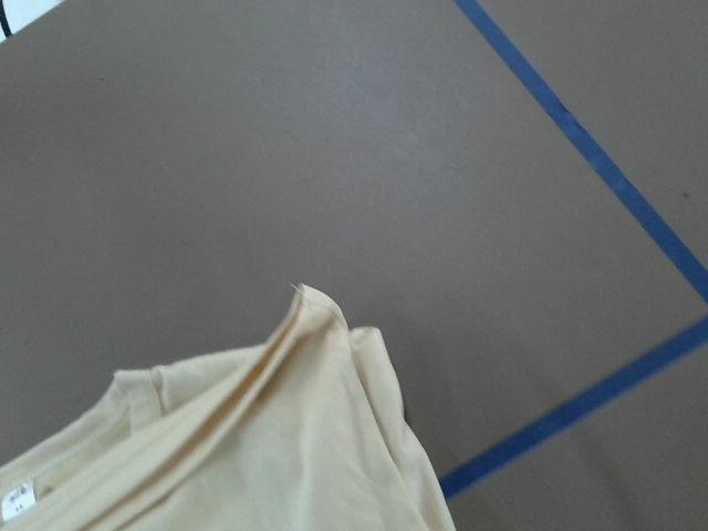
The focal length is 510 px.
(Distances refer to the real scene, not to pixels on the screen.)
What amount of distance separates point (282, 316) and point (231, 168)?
0.096 meters

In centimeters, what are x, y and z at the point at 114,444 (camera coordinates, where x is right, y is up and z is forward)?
(-12.9, -9.6, 27.3)

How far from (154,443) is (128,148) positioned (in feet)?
0.585

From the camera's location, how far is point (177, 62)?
329 mm

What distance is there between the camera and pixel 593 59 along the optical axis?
277 millimetres

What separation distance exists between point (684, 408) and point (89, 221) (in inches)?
13.18

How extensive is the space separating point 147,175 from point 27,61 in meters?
0.139

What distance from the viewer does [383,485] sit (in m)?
0.233

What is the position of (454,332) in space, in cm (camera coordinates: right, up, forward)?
(5.0, -3.4, 25.7)

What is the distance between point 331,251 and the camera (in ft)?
0.916

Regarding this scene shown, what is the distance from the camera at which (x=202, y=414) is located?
264mm

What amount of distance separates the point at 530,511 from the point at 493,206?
0.147m

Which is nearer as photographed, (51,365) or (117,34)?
(51,365)

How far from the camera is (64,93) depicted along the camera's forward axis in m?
0.341

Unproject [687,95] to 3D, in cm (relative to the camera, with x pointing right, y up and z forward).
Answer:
(17.1, 8.7, 26.2)

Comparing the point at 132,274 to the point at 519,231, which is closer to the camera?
the point at 519,231

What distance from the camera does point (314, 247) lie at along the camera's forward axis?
0.925 ft

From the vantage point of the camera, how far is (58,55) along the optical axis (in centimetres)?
35.0

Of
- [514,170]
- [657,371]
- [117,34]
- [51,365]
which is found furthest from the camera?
[117,34]

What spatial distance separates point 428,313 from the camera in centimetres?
26.1

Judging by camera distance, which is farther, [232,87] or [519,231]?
[232,87]

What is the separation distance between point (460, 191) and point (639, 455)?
0.492 feet

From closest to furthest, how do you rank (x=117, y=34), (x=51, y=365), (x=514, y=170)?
(x=514, y=170)
(x=51, y=365)
(x=117, y=34)
